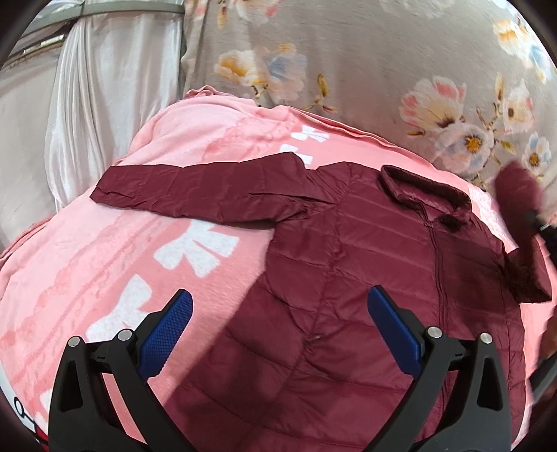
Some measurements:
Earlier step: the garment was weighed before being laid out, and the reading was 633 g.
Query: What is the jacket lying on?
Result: A pink bed sheet
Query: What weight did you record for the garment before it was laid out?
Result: The garment's recorded weight was 633 g.
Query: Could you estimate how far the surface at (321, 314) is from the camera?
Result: 21.3 centimetres.
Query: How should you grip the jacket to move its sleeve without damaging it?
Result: Pinch the sleeve fabric gently near the cuff and move it slowly so the material doesn't snag or tear.
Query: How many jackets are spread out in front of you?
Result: There is one jacket.
